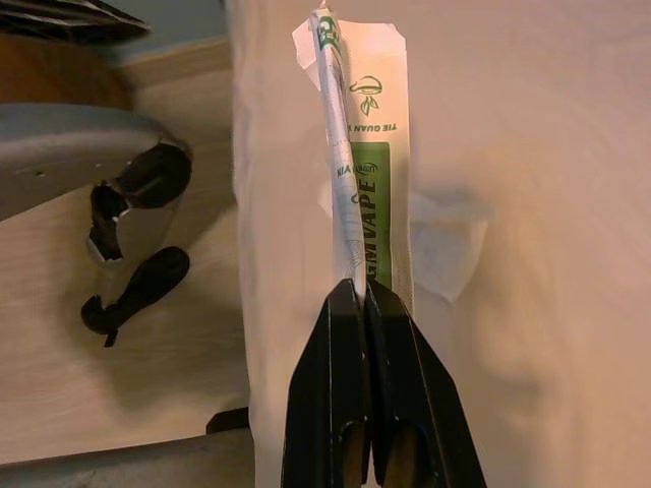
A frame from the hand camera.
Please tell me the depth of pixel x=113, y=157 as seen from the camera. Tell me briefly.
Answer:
Pixel x=113, y=157 is at a depth of 39.3 cm.
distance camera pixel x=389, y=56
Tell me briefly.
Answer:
Along the camera's viewing axis, pixel x=389, y=56 is 14.0 cm out.
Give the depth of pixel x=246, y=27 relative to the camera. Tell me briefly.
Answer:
From the viewpoint of this photo, pixel x=246, y=27 is 37.3 cm away.
